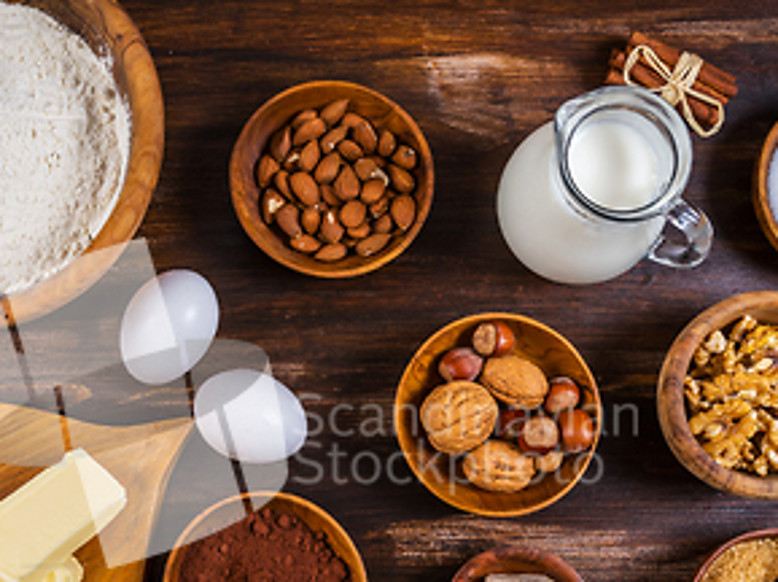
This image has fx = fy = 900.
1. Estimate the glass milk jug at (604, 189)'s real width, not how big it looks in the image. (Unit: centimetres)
9.7 cm
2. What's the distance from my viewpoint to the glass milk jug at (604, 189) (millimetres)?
419 mm
